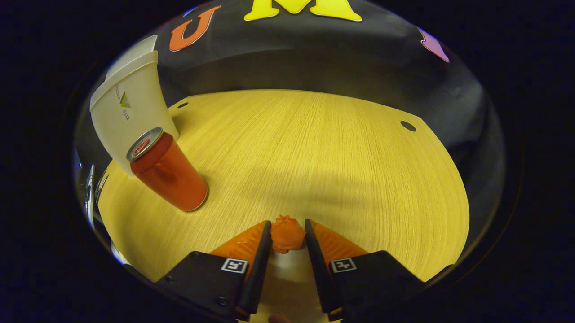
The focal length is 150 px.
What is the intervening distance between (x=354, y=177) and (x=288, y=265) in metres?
0.153

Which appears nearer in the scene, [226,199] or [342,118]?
[226,199]

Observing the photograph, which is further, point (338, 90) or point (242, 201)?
point (338, 90)

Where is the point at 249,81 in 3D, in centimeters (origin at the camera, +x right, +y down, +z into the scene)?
(-14.0, -34.6, 42.1)

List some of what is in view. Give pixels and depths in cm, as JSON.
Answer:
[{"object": "crumpled paper", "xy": [286, 234], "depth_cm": 11.5}, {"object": "tabletop", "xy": [323, 153], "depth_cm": 22.3}]

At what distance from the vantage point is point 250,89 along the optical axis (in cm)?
45.7

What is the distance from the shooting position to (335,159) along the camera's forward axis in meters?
0.214

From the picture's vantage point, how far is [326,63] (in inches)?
12.23

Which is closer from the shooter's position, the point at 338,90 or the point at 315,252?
the point at 315,252

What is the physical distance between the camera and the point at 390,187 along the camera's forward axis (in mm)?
172

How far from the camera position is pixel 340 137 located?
250 millimetres

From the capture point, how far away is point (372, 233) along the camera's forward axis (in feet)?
0.428

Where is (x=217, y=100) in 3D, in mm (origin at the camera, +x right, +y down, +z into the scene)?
(-248, -259, 410)

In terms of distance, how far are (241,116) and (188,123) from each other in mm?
167

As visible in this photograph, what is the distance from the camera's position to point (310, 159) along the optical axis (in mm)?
213

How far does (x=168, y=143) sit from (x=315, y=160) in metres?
0.192

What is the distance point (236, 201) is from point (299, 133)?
0.173m

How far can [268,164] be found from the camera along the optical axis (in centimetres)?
20.7
